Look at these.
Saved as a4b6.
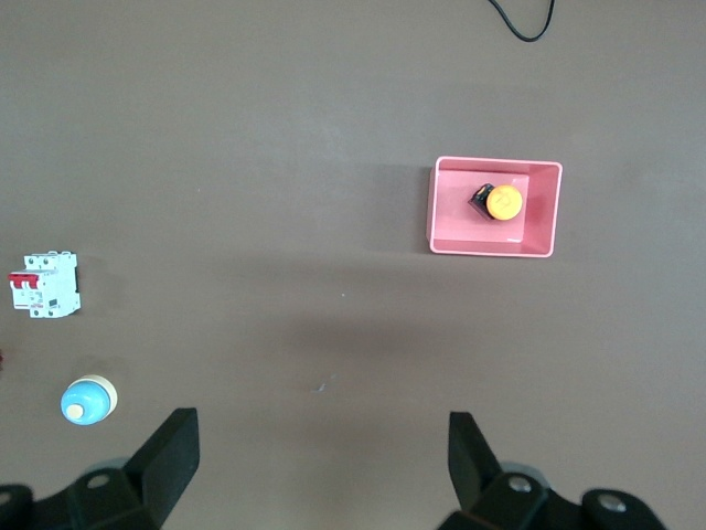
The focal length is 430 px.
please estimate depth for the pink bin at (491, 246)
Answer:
Its depth is about 54.0cm.
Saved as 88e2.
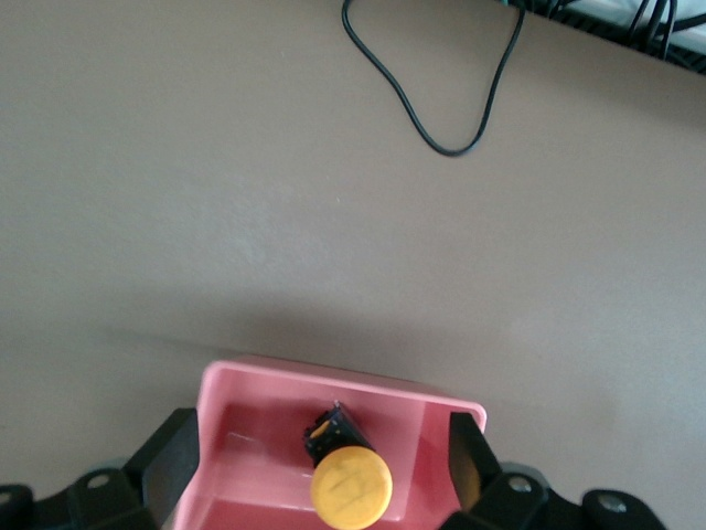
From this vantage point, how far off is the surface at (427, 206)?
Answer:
Its depth is about 29.4cm.
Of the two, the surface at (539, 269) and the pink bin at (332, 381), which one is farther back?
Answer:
Looks like the surface at (539, 269).
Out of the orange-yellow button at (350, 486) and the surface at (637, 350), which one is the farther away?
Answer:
The surface at (637, 350).
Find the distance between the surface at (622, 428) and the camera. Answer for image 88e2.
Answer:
Approximately 31.1cm.
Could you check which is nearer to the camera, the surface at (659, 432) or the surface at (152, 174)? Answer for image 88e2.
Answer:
The surface at (152, 174) is nearer the lens.
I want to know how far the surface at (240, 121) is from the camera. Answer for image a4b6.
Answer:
Somewhere near 53.2cm.
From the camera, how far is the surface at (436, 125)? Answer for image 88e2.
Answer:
It's about 29.6cm away.
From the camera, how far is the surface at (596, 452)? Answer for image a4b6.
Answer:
I'd say 61.3cm.
